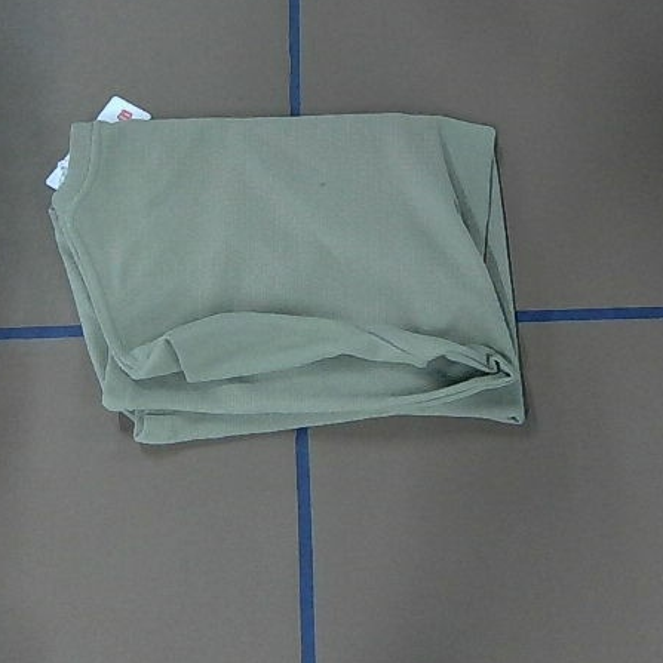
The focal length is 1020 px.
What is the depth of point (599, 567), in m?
0.765
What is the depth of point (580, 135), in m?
0.920
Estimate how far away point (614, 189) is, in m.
0.894
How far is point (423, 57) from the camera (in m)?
0.947
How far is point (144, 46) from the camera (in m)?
0.936
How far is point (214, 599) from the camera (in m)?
0.744
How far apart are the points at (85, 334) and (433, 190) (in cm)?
30.3
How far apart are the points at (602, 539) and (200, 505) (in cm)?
30.6
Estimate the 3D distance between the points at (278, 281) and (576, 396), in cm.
25.5
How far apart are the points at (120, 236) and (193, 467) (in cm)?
19.7
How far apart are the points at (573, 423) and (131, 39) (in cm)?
51.4
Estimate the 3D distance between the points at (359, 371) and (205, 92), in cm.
29.6
